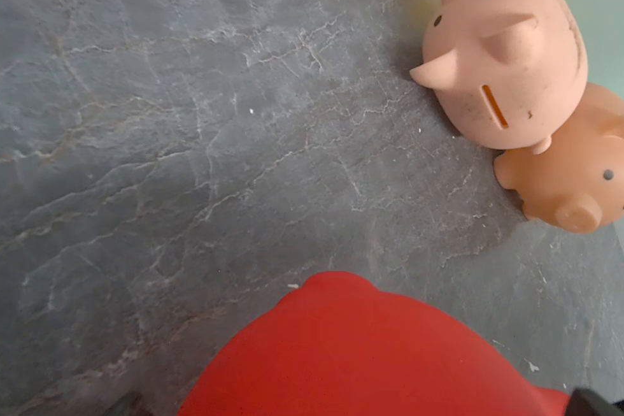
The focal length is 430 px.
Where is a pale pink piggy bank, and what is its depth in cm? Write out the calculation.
Position in the image: (505, 58)
Edge pixels: (430, 25), (583, 90)
Size in pixels = √((583 − 430)² + (90 − 25)²) = 166 px
Real size ≈ 10.5 cm
Depth = focal length × real size ÷ size in pixels = 430 × 10.5 ÷ 166 = 27.2 cm
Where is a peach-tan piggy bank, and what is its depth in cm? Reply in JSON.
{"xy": [590, 177], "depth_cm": 30.8}
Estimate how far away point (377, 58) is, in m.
0.28
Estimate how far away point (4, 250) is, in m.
0.11
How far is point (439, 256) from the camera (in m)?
0.26
